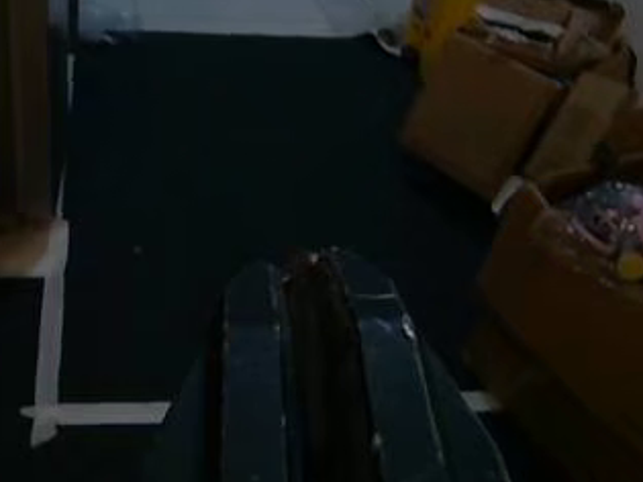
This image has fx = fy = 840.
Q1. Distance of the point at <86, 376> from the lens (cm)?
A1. 109.7cm

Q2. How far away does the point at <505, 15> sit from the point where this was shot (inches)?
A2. 58.7in

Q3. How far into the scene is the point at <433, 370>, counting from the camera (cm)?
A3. 8.5cm

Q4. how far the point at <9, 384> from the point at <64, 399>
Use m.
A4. 0.075m

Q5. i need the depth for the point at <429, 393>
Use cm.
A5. 7.9cm

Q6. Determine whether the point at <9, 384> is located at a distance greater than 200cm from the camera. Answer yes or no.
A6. No

